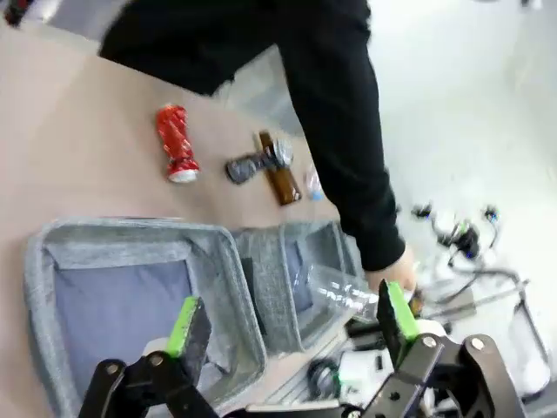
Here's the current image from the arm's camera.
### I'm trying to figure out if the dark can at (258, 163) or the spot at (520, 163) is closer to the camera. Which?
The dark can at (258, 163)

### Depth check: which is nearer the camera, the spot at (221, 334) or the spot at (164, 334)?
The spot at (164, 334)

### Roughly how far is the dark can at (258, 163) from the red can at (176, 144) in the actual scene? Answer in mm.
Around 172 millimeters

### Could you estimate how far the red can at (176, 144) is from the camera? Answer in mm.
Around 466 millimeters

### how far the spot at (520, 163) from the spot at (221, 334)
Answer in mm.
Around 3081 millimeters

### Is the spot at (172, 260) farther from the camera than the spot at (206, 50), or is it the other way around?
The spot at (206, 50)

